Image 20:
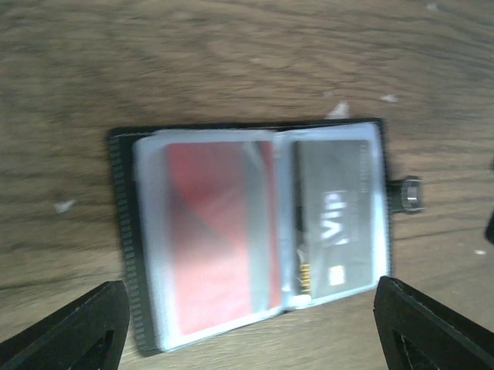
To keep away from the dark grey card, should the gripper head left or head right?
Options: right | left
left
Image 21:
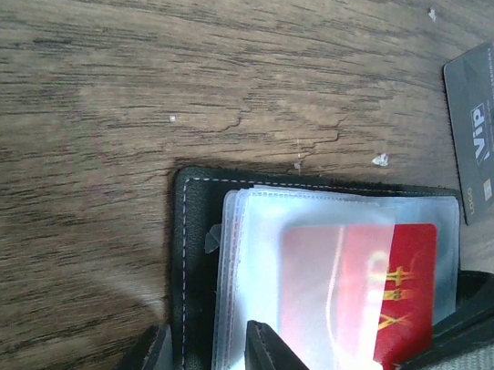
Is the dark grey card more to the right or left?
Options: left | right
right
